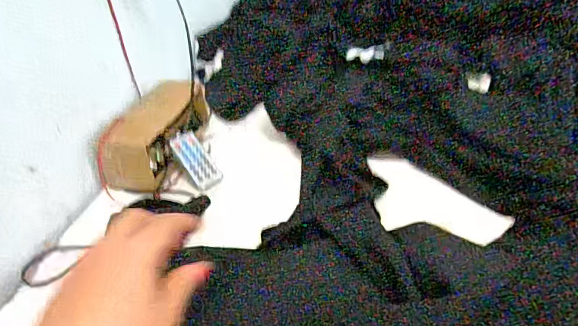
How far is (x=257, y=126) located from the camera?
69.1 centimetres

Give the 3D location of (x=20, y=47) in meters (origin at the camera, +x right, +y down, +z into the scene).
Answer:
(-0.292, -0.125, 0.468)

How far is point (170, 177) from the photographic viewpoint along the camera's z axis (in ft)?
1.932

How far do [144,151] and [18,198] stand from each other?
0.143m

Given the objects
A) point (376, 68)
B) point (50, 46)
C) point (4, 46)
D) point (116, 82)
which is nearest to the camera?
point (4, 46)

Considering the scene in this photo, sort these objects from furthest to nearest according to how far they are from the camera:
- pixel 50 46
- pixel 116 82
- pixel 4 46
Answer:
pixel 116 82, pixel 50 46, pixel 4 46

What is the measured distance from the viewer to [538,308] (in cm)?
35.3

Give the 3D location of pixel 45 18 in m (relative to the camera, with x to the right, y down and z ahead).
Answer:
(-0.285, -0.168, 0.502)

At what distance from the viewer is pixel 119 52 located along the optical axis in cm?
61.9

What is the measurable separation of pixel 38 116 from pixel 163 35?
28.1 centimetres

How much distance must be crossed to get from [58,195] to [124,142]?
98 mm

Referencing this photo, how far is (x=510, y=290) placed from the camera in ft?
1.210

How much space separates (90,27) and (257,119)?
27.4 cm

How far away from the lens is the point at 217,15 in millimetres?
976

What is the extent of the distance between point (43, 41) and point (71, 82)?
0.189 feet

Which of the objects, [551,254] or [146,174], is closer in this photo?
[551,254]

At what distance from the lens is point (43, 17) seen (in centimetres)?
49.9

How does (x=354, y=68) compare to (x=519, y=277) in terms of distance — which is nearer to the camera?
(x=519, y=277)

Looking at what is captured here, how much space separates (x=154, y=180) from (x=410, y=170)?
1.086 feet

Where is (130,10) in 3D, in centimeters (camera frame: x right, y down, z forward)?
(-23.4, -22.5, 63.4)

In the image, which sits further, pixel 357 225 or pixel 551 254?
pixel 357 225

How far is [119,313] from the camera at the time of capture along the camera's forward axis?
242 mm

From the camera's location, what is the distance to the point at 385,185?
1.746 ft
